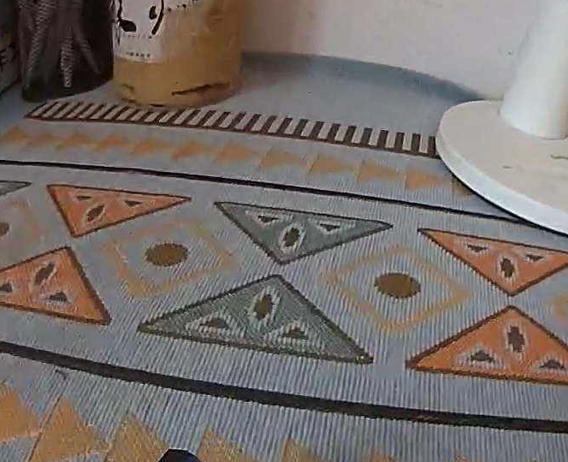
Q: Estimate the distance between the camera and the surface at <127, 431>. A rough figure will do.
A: 0.15 m.
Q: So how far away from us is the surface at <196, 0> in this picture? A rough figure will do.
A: 0.30 m.
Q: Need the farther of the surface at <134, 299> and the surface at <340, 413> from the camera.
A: The surface at <134, 299>.
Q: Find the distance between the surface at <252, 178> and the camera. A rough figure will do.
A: 0.27 m.
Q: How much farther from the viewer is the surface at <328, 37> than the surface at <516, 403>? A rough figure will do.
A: 0.23 m.
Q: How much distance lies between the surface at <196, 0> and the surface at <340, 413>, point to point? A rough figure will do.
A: 0.26 m.
